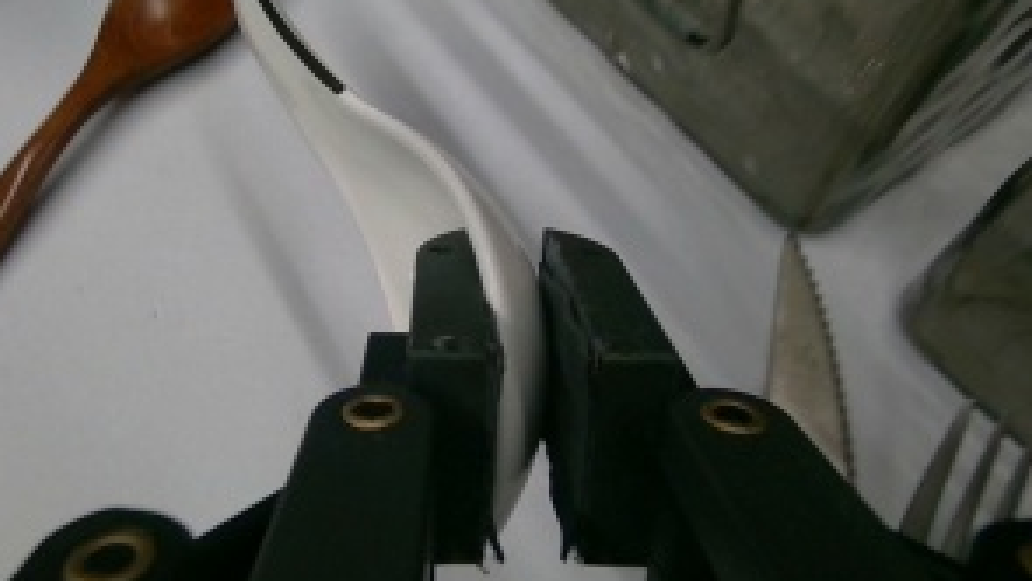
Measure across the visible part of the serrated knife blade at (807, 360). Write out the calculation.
True span ~ 1.2 cm
Edge pixels: (772, 368), (834, 355)
Span in the image = sqrt((834 - 772)**2 + (368 - 355)**2) = 63 px
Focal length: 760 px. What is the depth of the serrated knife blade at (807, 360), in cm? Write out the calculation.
Depth = focal length * true span / span in the image = 760 * 1.2 / 63 = 14.5 cm
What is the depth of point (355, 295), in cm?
17.6
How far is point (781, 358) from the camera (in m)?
0.15
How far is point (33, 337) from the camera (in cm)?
18.3
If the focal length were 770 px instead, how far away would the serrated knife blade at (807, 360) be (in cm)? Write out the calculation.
Depth = focal length * true span / span in the image = 770 * 1.2 / 63 = 14.7 cm
